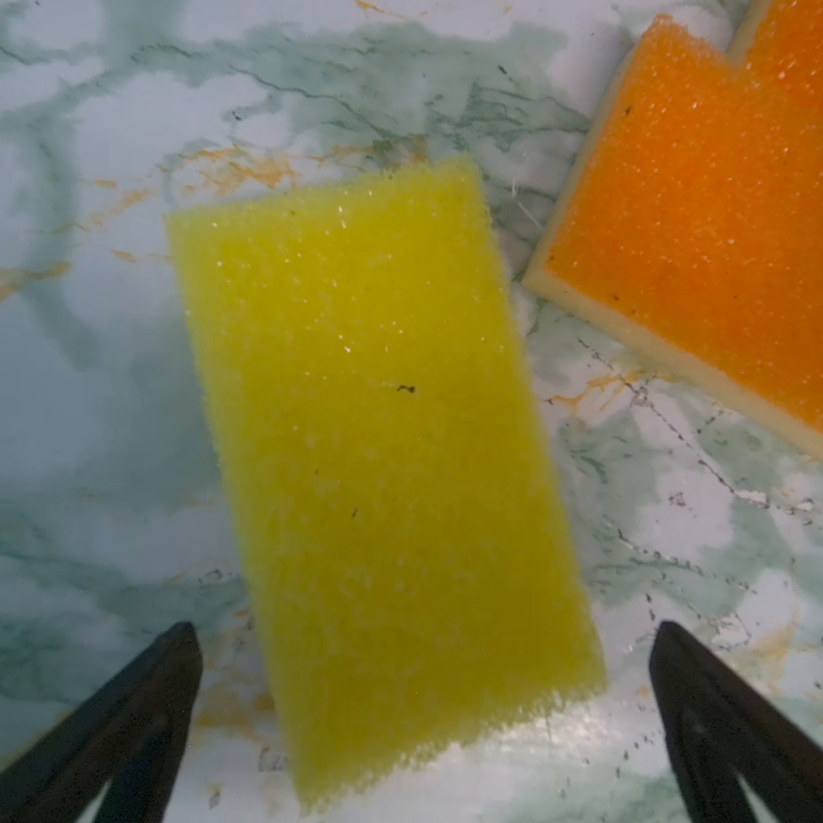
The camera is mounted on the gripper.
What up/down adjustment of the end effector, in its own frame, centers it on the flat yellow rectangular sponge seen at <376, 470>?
Up by 1.1 in
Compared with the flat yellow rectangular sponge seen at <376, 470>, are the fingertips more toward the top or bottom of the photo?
Bottom
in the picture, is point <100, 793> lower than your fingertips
Yes
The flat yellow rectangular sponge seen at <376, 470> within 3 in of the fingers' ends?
Yes
